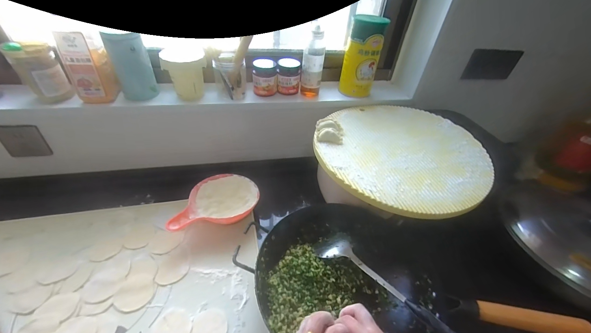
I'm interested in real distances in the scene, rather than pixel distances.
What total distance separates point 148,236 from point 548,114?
1.328 metres

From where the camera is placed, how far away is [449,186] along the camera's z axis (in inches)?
20.28

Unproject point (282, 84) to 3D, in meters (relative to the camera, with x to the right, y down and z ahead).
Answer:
(-0.037, -0.235, 0.716)

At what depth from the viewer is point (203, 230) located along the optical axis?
0.625 metres

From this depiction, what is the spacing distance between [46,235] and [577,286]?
1144 mm

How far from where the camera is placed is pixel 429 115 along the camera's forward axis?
0.706 meters

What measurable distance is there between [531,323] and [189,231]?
0.683 meters

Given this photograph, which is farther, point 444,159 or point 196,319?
point 444,159

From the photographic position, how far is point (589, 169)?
0.786m

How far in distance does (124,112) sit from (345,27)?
0.749m

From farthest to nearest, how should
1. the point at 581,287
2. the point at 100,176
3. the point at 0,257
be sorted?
the point at 100,176
the point at 0,257
the point at 581,287

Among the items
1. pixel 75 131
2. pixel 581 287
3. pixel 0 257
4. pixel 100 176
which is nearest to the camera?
pixel 581 287

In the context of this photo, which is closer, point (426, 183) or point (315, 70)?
point (426, 183)

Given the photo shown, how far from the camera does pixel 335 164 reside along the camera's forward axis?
54.2 centimetres

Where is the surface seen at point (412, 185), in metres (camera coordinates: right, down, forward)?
(0.240, 0.039, 0.511)

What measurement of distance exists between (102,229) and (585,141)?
1388mm

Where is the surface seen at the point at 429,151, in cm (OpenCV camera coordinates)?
(31.7, -3.6, 59.0)

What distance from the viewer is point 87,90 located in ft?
1.979

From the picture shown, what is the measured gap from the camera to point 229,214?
0.649m

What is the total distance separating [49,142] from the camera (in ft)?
2.153

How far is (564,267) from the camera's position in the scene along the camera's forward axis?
51.8 cm

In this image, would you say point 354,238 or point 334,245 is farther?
point 354,238

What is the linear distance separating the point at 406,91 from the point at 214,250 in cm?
71.8
